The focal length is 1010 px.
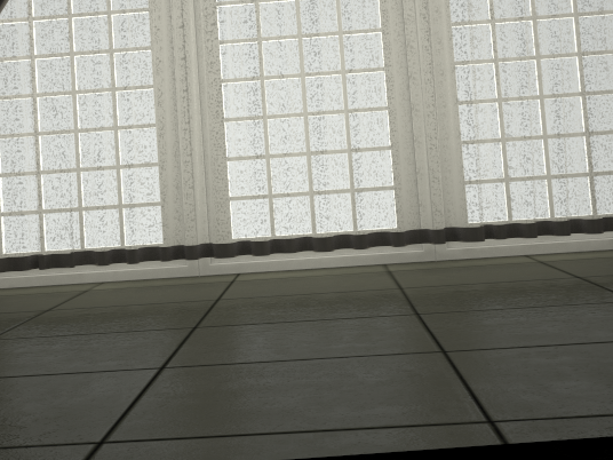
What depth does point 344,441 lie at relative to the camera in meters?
1.57

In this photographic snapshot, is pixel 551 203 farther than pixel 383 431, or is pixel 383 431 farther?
pixel 551 203

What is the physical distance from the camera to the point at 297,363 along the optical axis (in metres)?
2.22

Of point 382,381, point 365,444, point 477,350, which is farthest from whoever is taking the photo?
point 477,350

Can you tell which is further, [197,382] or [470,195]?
[470,195]

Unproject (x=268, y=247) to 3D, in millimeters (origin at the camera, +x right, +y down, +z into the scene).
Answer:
(-151, 68, 3985)

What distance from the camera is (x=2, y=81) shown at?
4010mm

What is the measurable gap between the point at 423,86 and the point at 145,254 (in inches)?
51.0

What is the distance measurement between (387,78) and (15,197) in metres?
1.56

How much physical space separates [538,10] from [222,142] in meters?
1.36

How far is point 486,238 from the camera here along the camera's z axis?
13.3ft

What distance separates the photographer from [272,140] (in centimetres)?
403

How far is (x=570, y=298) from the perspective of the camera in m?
2.96

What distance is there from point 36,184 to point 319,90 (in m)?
1.20

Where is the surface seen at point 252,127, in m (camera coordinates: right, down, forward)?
(-0.21, -0.40, 3.95)

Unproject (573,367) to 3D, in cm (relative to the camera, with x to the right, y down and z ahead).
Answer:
(51, 26, 200)

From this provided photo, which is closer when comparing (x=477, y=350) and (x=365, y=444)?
(x=365, y=444)

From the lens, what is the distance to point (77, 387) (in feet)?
6.92

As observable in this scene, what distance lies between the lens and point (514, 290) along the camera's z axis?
3.22 metres

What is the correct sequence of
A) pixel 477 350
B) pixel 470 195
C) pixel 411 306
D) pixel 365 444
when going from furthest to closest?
pixel 470 195
pixel 411 306
pixel 477 350
pixel 365 444

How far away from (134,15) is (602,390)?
9.09ft

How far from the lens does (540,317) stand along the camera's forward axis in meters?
2.64

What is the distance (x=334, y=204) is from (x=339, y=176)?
11 cm
